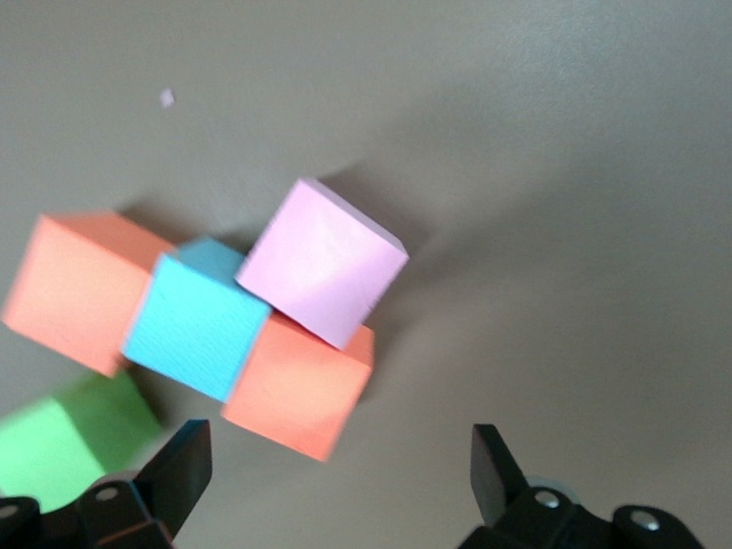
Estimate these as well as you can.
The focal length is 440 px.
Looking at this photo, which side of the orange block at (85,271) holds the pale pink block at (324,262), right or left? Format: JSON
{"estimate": "right"}
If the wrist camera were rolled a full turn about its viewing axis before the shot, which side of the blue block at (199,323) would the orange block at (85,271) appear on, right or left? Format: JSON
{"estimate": "left"}
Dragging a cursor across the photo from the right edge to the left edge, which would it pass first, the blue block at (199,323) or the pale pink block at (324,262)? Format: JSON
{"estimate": "the pale pink block"}
